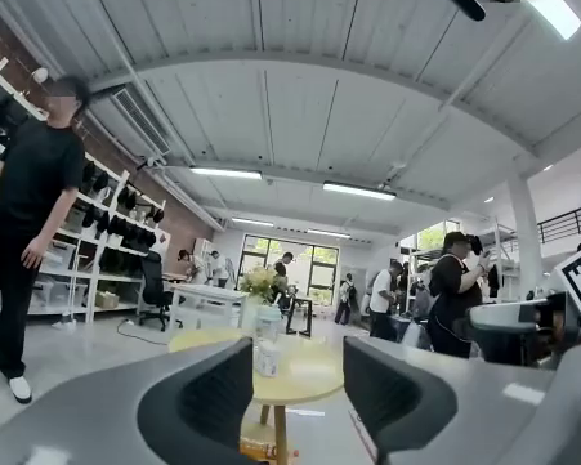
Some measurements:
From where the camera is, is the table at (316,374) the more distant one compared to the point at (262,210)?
No.
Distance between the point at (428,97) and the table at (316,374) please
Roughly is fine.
Looks like 2.3 m.
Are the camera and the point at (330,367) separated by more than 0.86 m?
No.
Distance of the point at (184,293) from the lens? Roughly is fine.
The camera is 1.6 m from the point at (184,293).
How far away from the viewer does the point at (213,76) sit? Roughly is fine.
1.8 m.
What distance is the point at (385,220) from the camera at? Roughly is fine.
Its depth is about 4.8 m.
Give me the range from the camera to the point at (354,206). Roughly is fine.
Close to 4.4 m.
